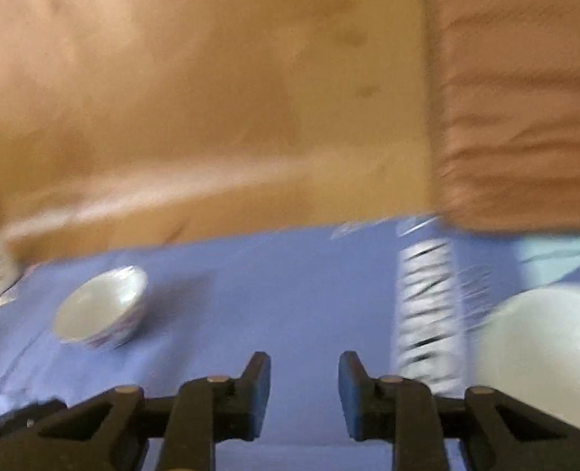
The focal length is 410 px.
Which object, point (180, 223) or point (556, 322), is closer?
point (556, 322)

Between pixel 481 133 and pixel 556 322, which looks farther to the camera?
pixel 481 133

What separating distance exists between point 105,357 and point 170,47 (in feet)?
1.03

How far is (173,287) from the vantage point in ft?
1.22

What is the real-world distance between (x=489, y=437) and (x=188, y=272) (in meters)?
0.35

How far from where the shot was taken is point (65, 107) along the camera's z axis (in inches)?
18.21

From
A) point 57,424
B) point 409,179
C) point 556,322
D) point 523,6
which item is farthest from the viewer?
point 409,179

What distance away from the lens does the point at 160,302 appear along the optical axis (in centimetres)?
35.9

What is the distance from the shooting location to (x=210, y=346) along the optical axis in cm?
29.4

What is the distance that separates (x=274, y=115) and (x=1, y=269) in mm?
447

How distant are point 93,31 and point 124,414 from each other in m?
0.46

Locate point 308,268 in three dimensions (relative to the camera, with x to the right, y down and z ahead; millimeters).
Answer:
(15, 28, 344)

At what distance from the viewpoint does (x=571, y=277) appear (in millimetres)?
245

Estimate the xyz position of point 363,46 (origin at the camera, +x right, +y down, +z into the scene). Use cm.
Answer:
(6.8, -17.9, 35.9)

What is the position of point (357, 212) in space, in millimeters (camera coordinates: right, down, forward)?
(69, -24, 424)

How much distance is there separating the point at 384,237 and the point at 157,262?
23.2cm

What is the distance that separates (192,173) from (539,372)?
1.356 ft

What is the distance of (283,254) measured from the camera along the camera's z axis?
0.37 metres

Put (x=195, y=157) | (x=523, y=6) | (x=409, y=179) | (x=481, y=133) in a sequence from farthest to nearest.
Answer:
(x=195, y=157)
(x=409, y=179)
(x=481, y=133)
(x=523, y=6)

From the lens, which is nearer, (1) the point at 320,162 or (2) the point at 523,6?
(2) the point at 523,6

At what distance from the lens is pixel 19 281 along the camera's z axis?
0.51 m

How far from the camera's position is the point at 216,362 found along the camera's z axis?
280 millimetres

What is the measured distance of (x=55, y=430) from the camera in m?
0.07
